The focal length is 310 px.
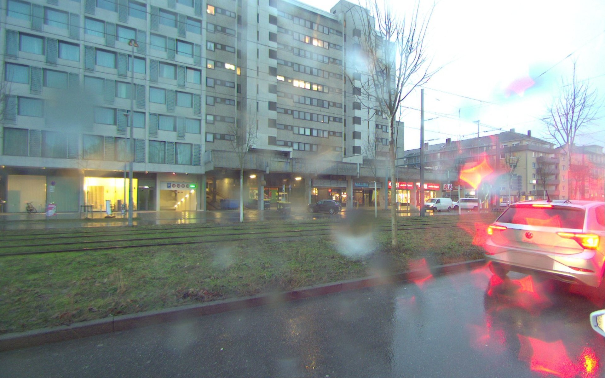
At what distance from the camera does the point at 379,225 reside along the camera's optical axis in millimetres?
13598

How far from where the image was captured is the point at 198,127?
36314 millimetres

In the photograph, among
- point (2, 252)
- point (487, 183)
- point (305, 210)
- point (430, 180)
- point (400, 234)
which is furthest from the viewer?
point (430, 180)

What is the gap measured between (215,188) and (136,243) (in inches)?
1626

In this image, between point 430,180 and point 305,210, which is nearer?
point 305,210

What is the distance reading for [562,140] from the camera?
12.7 metres

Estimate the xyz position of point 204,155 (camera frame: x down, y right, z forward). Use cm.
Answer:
(-392, -1148, 3548)

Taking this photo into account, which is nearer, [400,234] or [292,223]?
[400,234]

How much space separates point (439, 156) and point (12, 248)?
122 feet

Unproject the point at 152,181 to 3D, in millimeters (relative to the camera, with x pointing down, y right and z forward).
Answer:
(-1049, -17444, 35393)

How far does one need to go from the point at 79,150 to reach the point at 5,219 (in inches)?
360

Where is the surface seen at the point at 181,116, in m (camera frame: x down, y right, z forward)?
(-8.08, -13.95, 35.00)

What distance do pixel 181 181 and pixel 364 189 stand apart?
111ft

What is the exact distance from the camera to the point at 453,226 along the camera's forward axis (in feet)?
45.0

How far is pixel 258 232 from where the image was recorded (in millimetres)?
10514

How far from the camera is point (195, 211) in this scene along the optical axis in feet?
124

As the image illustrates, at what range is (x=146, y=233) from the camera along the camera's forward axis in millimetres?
10152

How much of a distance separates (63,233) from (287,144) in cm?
4611

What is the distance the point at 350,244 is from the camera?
8379 mm

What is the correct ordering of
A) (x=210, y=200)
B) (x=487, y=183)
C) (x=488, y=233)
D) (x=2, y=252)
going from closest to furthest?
(x=488, y=233), (x=2, y=252), (x=210, y=200), (x=487, y=183)

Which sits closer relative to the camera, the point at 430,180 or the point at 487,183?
the point at 487,183

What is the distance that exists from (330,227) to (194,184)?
97.3ft

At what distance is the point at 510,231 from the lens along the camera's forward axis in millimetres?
5227
